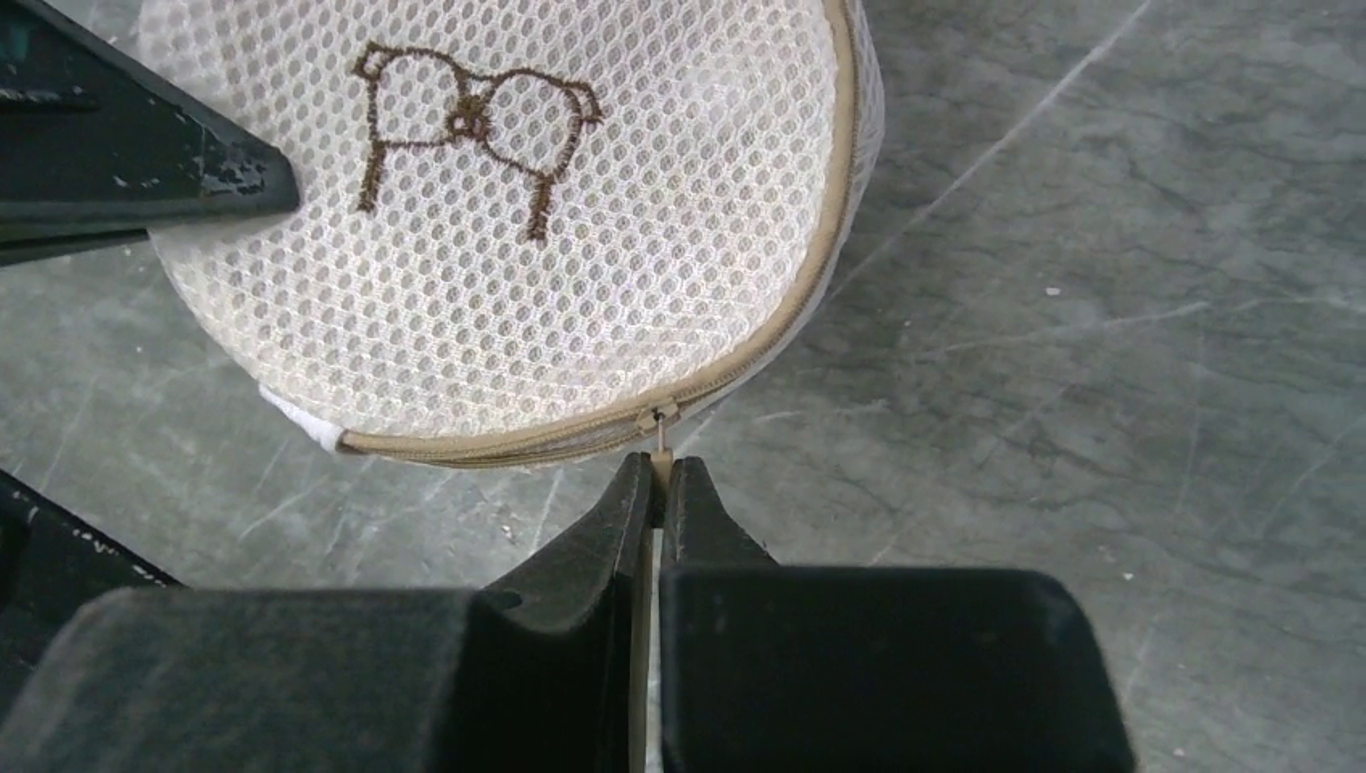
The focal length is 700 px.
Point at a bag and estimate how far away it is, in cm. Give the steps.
Pixel: (580, 161)
Opposite edges: (153, 233), (846, 233)
Size in the image = 846 - 153 = 693 px
Physical size ≈ 14.7 cm
Depth = focal length × physical size / size in the image = 700 × 14.7 / 693 = 14.8 cm
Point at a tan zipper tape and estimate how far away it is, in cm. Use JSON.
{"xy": [509, 450], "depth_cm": 14.3}
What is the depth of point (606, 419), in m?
0.141
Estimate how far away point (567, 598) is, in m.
0.074
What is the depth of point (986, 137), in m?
0.239
